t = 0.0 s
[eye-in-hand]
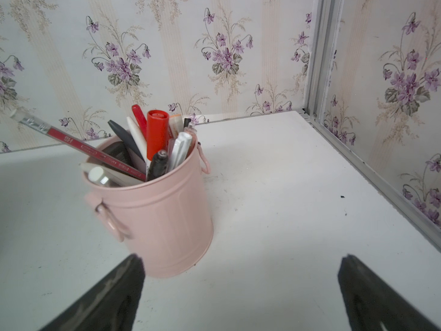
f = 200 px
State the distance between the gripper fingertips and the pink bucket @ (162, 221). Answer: around 94 millimetres
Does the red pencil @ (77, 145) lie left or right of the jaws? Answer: left
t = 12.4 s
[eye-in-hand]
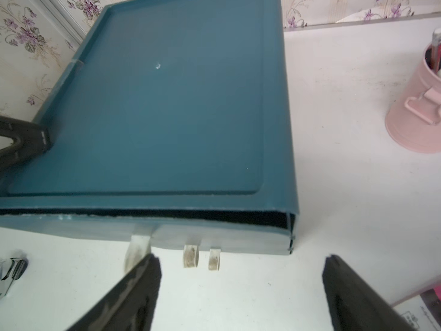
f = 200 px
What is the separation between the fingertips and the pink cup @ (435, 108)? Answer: around 285 millimetres
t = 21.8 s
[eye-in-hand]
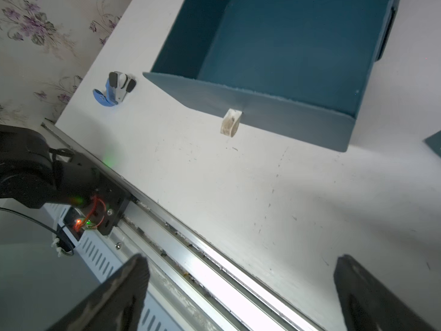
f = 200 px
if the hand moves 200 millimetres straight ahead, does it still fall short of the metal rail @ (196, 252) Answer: no
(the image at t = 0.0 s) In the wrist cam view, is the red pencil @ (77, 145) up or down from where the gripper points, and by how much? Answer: 24 millimetres up
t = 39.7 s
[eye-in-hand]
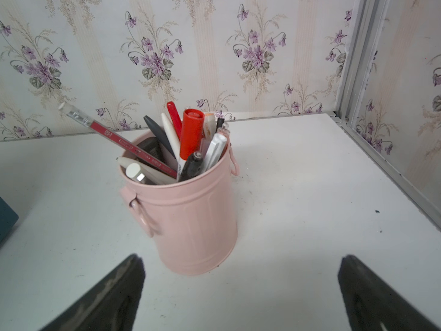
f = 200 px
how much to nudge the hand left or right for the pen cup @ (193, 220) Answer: 36 millimetres left
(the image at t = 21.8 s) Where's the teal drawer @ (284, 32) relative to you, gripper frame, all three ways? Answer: 49 millimetres right, then 96 millimetres up, then 179 millimetres forward
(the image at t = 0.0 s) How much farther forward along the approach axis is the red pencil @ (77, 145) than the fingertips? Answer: around 71 millimetres
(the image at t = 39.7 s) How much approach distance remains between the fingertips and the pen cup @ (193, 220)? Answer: around 62 millimetres
